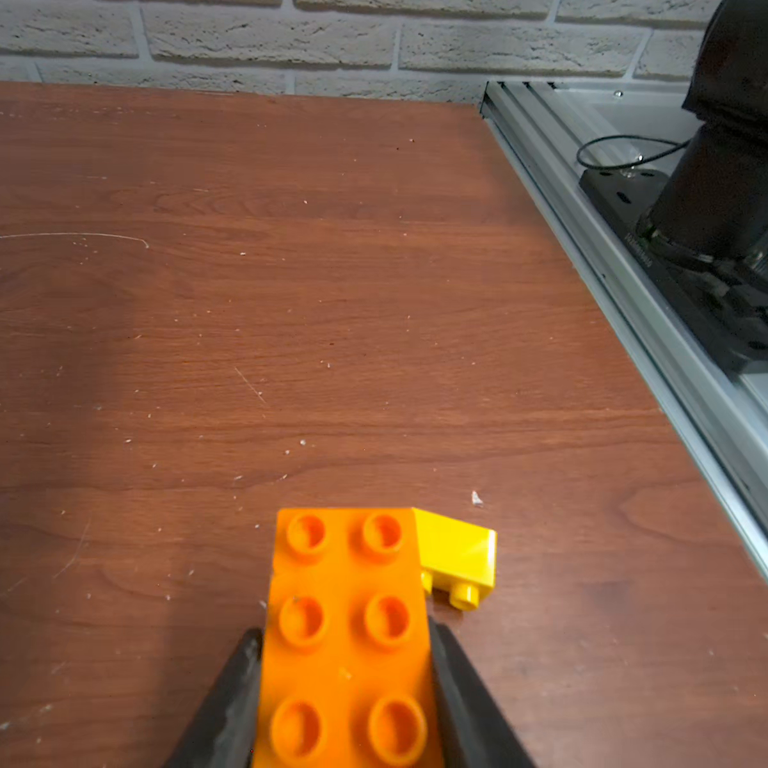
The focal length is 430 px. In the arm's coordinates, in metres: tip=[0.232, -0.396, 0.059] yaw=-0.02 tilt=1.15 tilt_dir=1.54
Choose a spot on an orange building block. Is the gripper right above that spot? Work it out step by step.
Orange building block: pixel (347, 699)
Going straight down, the gripper lands at: (349, 640)
Error right in the image ≈ -0.001 m
Error up in the image ≈ -0.012 m
Image right, in the arm's axes = (cos(yaw), sin(yaw)) = (cos(-0.02), sin(-0.02)) = (1.000, -0.020)
Image up, in the arm's axes = (-sin(yaw), cos(yaw)) = (0.020, 1.000)
Move = error right × image right + error up × image up = -0.001 × (1.000, -0.020) + (-0.012) × (0.020, 1.000) = (-0.001, -0.012) m
Goal = tip + move = (0.232, -0.396) + (-0.001, -0.012) = (0.231, -0.408) m
Distance to move = √((-0.001)² + (-0.012)²) = 0.012 m
Lined up (within 0.02 m)? 0.012 < 0.02, so yes
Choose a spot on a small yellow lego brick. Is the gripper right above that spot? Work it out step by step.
Small yellow lego brick: pixel (454, 545)
Going straight down, the gripper lands at: (349, 640)
Error right in the image ≈ 0.035 m
Error up in the image ≈ 0.033 m
Image right, in the arm's axes = (cos(yaw), sin(yaw)) = (cos(-0.02), sin(-0.02)) = (1.000, -0.020)
Image up, in the arm's axes = (-sin(yaw), cos(yaw)) = (0.020, 1.000)
Move = error right × image right + error up × image up = 0.035 × (1.000, -0.020) + 0.033 × (0.020, 1.000) = (0.036, 0.032) m
Goal = tip + move = (0.232, -0.396) + (0.036, 0.032) = (0.268, -0.364) m
Distance to move = √(0.036² + 0.032²) = 0.048 m
Lined up (within 0.02 m)? 0.048 ≥ 0.02, so no
